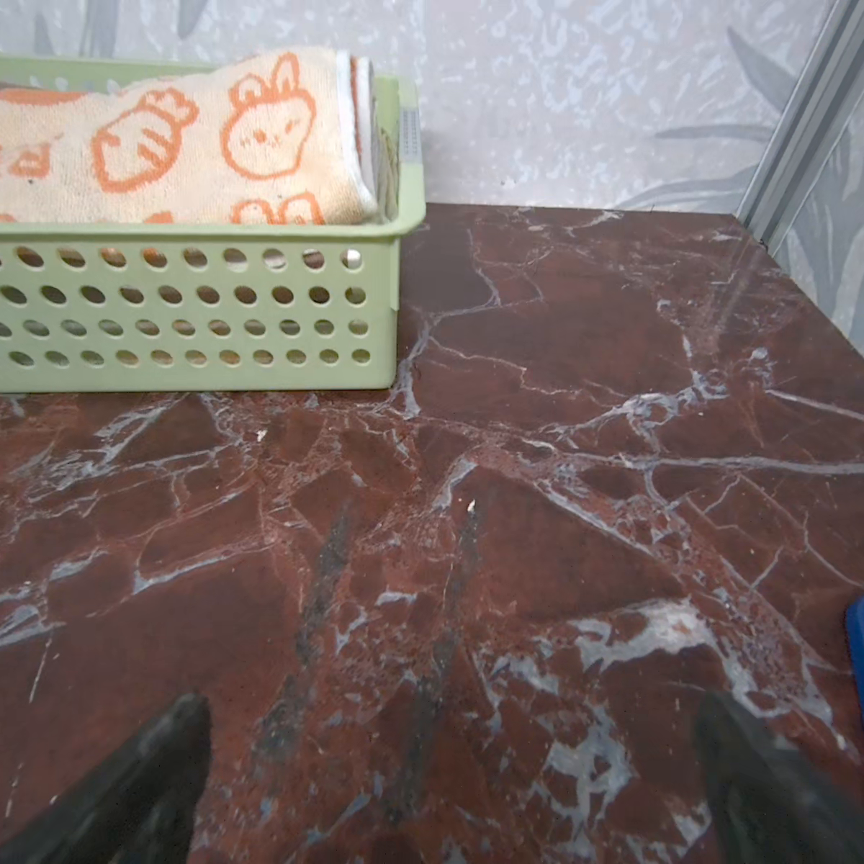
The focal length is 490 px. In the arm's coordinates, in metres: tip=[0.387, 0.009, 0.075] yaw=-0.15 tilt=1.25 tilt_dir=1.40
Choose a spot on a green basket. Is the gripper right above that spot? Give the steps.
Green basket: at (72, 321)
Where the gripper would land: (430, 795)
Offset right in the picture ≈ -0.158 m
Offset up in the picture ≈ 0.152 m
Picture right, in the arm's axes = (cos(yaw), sin(yaw)) = (cos(-0.15), sin(-0.15)) = (0.989, -0.149)
Picture up, in the arm's axes = (-sin(yaw), cos(yaw)) = (0.149, 0.989)
Move = offset right * picture right + offset up * picture up = -0.158 * (0.989, -0.149) + 0.152 * (0.149, 0.989) = (-0.134, 0.174) m
New position = tip + move = (0.387, 0.009) + (-0.134, 0.174) = (0.253, 0.183) m
Length of the move = sqrt((-0.134)^2 + 0.174^2) = 0.220 m
Lined up (within 0.02 m)? 0.220 >= 0.02, so no
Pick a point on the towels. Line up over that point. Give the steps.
Towels: at (72, 149)
Where the gripper would land: (430, 795)
Offset right in the picture ≈ -0.163 m
Offset up in the picture ≈ 0.207 m
Picture right, in the arm's axes = (cos(yaw), sin(yaw)) = (cos(-0.15), sin(-0.15)) = (0.989, -0.149)
Picture up, in the arm's axes = (-sin(yaw), cos(yaw)) = (0.149, 0.989)
Move = offset right * picture right + offset up * picture up = -0.163 * (0.989, -0.149) + 0.207 * (0.149, 0.989) = (-0.130, 0.229) m
New position = tip + move = (0.387, 0.009) + (-0.130, 0.229) = (0.257, 0.238) m
Length of the move = sqrt((-0.130)^2 + 0.229^2) = 0.263 m
Lined up before moving (within 0.02 m)? 0.263 >= 0.02, so no
